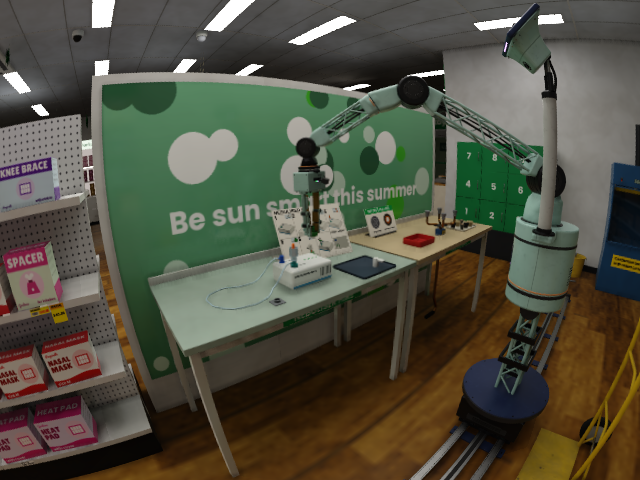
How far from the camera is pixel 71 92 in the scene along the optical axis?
13.926 ft

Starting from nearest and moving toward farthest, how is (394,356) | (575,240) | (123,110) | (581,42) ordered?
(575,240) → (123,110) → (394,356) → (581,42)

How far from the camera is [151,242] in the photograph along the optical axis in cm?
129.7

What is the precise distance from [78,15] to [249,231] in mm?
3230

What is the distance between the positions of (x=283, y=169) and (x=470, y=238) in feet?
4.492

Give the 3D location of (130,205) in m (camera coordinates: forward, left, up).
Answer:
(1.201, 0.857, 0.156)

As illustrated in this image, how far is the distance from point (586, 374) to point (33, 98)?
8769 mm

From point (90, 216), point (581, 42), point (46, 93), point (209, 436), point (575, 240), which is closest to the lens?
point (575, 240)

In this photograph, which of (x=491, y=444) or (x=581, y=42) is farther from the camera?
(x=581, y=42)

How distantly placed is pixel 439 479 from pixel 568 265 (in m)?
1.083

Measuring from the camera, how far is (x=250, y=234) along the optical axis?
5.382 feet

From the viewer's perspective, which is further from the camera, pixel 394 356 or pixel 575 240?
pixel 394 356

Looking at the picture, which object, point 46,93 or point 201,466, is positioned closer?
point 201,466

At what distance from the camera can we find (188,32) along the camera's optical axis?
3.179 metres

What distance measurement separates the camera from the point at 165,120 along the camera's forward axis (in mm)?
1222

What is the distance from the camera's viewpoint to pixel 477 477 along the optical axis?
952mm

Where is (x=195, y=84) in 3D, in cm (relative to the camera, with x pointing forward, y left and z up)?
(126.8, 60.1, 75.1)

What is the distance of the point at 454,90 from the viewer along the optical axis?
417.4cm

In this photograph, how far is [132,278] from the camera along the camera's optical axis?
1.260m

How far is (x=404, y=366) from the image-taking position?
180.6 cm

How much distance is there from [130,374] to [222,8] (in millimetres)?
3619

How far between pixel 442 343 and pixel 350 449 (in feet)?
3.836

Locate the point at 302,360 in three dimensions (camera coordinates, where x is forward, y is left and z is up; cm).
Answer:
(200.9, 12.1, -83.3)
